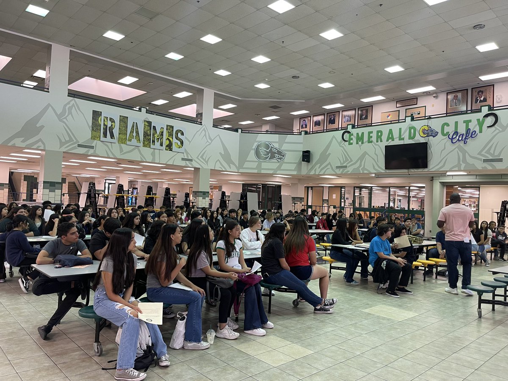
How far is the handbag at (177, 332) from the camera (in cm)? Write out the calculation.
Opposite edges: (183, 312), (175, 349)
Real span: about 40.4 cm
Apparent span = sqrt((183 - 175)^2 + (349 - 312)^2) = 38 px
Focal length: about 370 px
Depth = focal length * real span / apparent span = 370 * 40.4 / 38 = 393.4 cm
